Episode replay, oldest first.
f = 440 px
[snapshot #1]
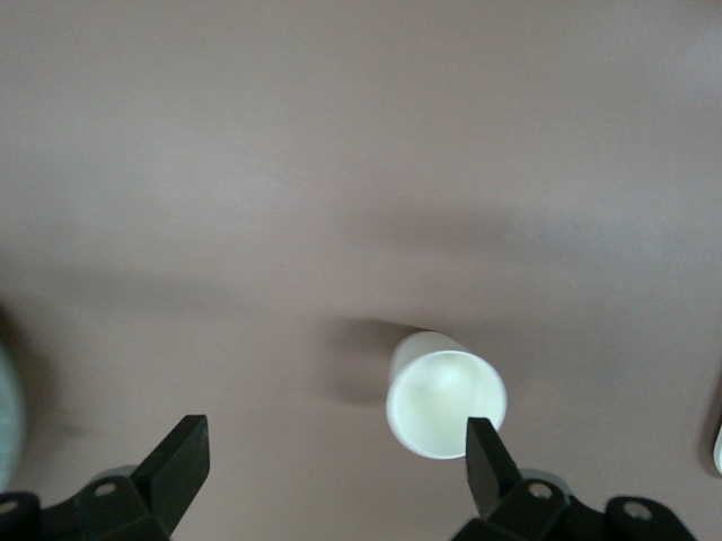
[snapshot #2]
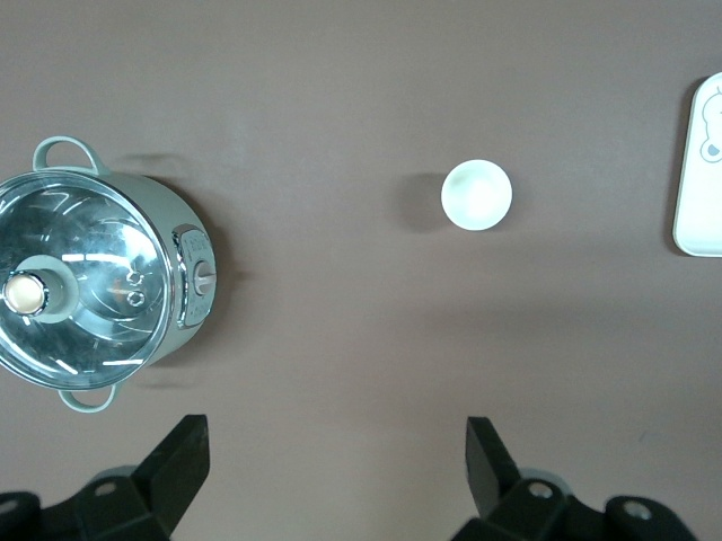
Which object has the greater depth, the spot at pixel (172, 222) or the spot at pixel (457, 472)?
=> I think the spot at pixel (457, 472).
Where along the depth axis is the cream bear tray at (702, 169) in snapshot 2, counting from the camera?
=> Estimated at 54.0 cm.
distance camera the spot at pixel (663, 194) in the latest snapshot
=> 55.1 cm from the camera.
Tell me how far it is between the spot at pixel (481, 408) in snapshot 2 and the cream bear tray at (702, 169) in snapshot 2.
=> My estimate is 41.5 cm.
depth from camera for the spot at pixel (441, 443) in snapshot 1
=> The spot at pixel (441, 443) in snapshot 1 sits about 29.8 cm away.
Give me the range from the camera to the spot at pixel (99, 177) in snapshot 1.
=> I'd estimate 34.1 cm.
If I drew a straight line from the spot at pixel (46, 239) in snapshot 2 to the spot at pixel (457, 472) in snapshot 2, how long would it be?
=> 60.9 cm or so.
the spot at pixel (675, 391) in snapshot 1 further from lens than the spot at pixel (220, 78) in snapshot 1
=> Yep.
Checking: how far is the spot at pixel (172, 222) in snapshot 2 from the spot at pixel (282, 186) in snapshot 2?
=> The distance is about 14.9 cm.
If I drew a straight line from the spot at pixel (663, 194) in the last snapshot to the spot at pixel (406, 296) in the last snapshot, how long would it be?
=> Just about 35.2 cm.
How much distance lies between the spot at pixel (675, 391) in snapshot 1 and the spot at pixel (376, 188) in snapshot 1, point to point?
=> Just about 31.7 cm.
